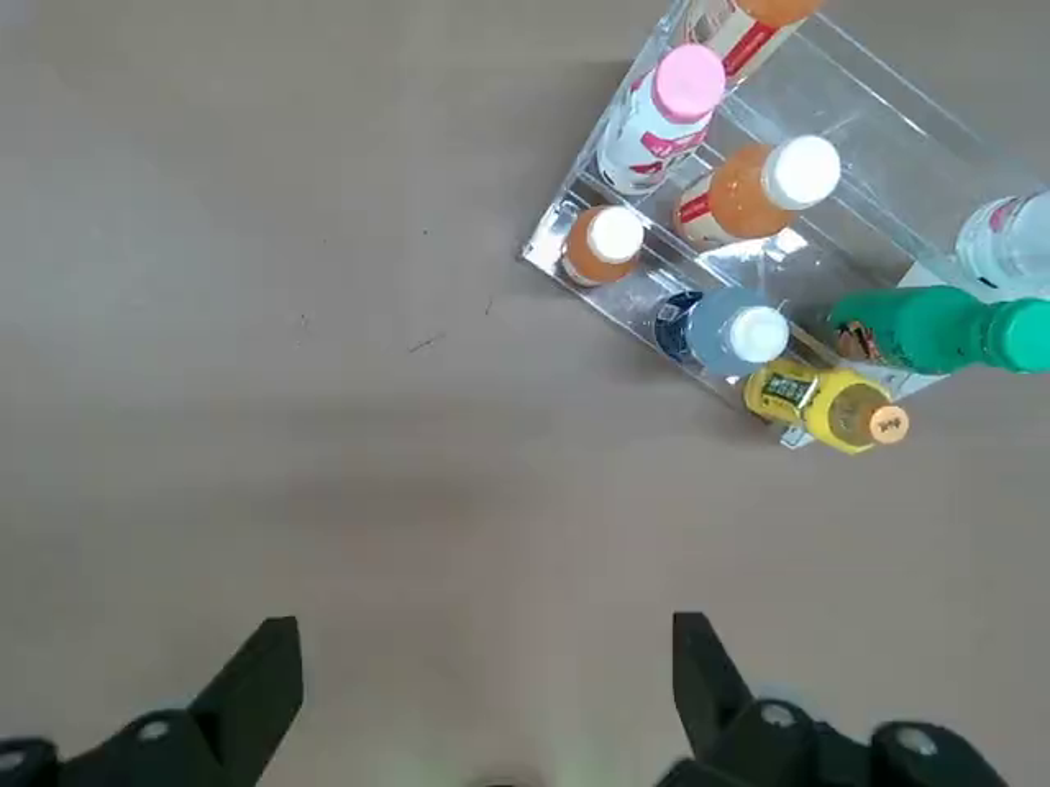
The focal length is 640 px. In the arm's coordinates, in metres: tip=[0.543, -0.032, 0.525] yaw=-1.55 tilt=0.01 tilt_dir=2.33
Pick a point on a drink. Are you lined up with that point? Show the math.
Drink: pixel (757, 192)
Spot straight below the gripper: (523, 388)
Gap right in the image ~ 0.148 m
Gap up in the image ~ 0.149 m
Image right, in the arm's axes = (cos(yaw), sin(yaw)) = (cos(-1.55), sin(-1.55)) = (0.021, -1.000)
Image up, in the arm's axes = (-sin(yaw), cos(yaw)) = (1.000, 0.021)
Move = gap right * image right + gap up * image up = 0.148 * (0.021, -1.000) + 0.149 * (1.000, 0.021) = (0.152, -0.145) m
New position = tip + move = (0.543, -0.032) + (0.152, -0.145) = (0.695, -0.177) m
Length of the move = sqrt(0.152**2 + (-0.145)**2) = 0.210 m
Lined up (within 0.02 m)? 0.210 >= 0.02, so no
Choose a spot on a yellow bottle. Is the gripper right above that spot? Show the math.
Yellow bottle: pixel (847, 410)
Spot straight below the gripper: (523, 388)
Gap right in the image ~ 0.252 m
Gap up in the image ~ 0.001 m
Image right, in the arm's axes = (cos(yaw), sin(yaw)) = (cos(-1.55), sin(-1.55)) = (0.021, -1.000)
Image up, in the arm's axes = (-sin(yaw), cos(yaw)) = (1.000, 0.021)
Move = gap right * image right + gap up * image up = 0.252 * (0.021, -1.000) + 0.001 * (1.000, 0.021) = (0.006, -0.252) m
New position = tip + move = (0.543, -0.032) + (0.006, -0.252) = (0.549, -0.284) m
Length of the move = sqrt(0.006**2 + (-0.252)**2) = 0.252 m
Lined up (within 0.02 m)? 0.252 >= 0.02, so no
